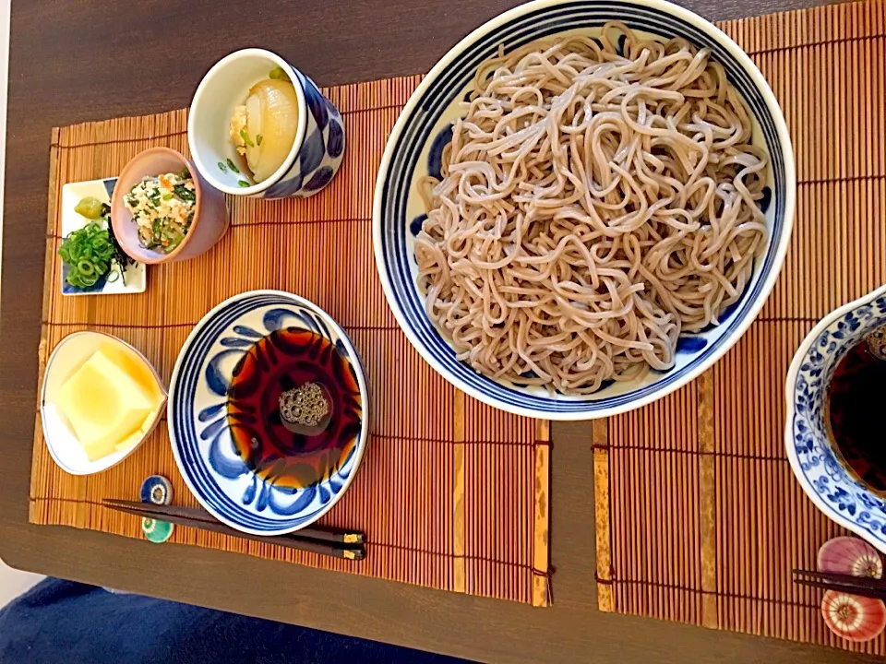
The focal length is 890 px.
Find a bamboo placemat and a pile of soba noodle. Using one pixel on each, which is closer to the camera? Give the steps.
Bamboo placemat: at (421, 423), depth ≈ 66.2 cm
Pile of soba noodle: at (590, 208), depth ≈ 56.8 cm
Comparison: 56.8 < 66.2
Closer to the camera: pile of soba noodle
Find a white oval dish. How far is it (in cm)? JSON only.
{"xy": [56, 421], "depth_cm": 74.6}
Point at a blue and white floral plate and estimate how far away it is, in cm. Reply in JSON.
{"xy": [211, 421], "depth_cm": 70.2}
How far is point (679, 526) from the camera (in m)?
0.613
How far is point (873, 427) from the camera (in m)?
0.597
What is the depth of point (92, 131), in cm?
77.5
